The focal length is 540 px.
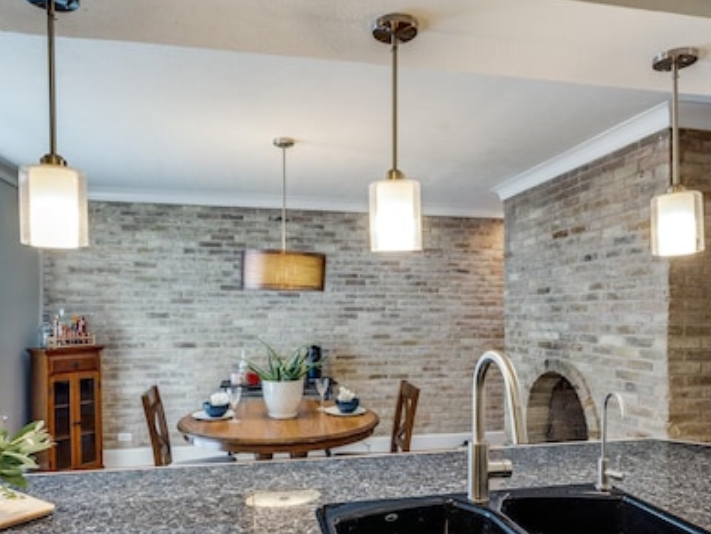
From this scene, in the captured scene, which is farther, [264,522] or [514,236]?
[514,236]

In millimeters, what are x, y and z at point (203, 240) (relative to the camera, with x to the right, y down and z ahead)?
(-1427, -234, 5190)

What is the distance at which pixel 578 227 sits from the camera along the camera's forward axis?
3658 mm

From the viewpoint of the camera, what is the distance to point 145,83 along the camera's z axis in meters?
2.70

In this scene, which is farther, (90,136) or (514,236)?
(514,236)

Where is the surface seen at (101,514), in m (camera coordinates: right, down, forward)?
(-0.60, 0.59, 1.26)

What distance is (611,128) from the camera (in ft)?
10.7

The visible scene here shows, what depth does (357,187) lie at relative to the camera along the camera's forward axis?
15.7ft

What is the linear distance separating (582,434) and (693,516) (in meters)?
3.36

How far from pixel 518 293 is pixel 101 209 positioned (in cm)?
379

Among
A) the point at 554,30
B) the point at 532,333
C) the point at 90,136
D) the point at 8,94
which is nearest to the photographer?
the point at 554,30

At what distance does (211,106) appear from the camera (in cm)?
300

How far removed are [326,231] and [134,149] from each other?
6.82 feet

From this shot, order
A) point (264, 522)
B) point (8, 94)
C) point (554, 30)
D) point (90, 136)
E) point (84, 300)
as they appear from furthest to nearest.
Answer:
point (84, 300), point (90, 136), point (8, 94), point (554, 30), point (264, 522)

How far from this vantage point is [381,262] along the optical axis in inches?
216

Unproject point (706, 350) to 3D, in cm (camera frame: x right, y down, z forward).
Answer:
(190, 45, 281)

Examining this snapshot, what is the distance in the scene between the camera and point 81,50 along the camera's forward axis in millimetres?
2369

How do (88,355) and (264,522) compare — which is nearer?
(264,522)

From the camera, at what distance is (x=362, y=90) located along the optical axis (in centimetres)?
276

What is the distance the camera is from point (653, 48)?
1543 millimetres

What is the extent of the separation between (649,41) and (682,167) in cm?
170

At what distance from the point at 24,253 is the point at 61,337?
743 mm

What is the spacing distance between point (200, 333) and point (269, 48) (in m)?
3.92
